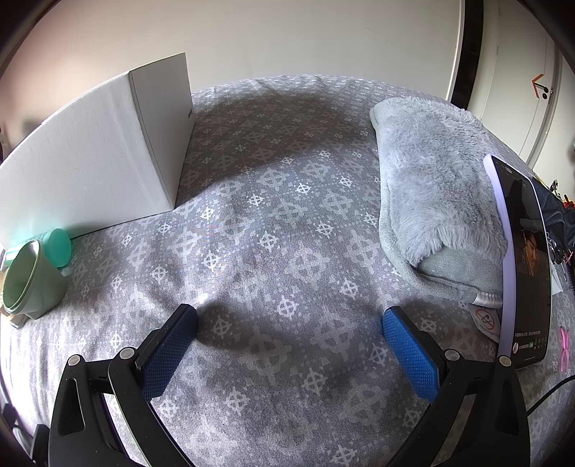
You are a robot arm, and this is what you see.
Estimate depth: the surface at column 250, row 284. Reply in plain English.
Seen from the camera, the surface at column 250, row 284 lies at a depth of 14.4 centimetres.
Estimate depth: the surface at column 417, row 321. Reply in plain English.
Seen from the camera, the surface at column 417, row 321 lies at a depth of 12.1 centimetres.
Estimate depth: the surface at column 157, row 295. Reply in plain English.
Seen from the camera, the surface at column 157, row 295 lies at a depth of 14.0 centimetres.
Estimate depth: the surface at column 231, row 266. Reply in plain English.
Seen from the camera, the surface at column 231, row 266 lies at a depth of 15.2 centimetres.
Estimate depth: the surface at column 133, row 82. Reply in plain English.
Seen from the camera, the surface at column 133, row 82 lies at a depth of 9.8 centimetres.
